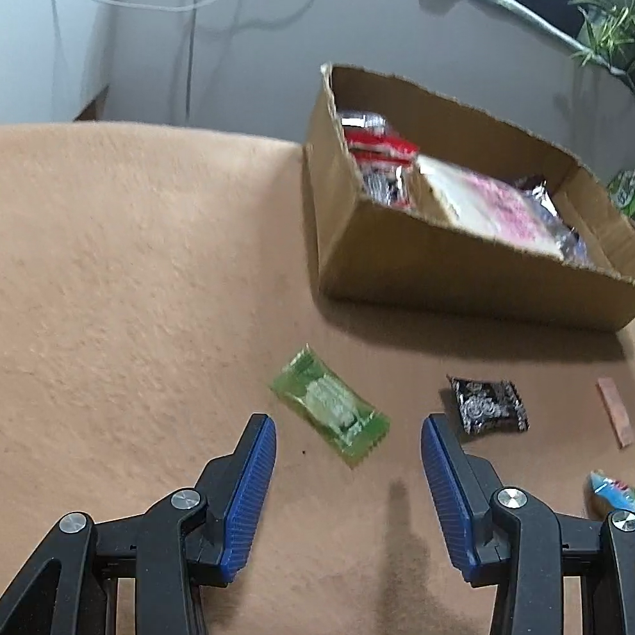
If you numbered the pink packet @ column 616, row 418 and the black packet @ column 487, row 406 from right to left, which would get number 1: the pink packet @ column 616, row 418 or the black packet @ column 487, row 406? the pink packet
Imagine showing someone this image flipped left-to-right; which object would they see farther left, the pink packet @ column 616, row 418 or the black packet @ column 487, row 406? the pink packet
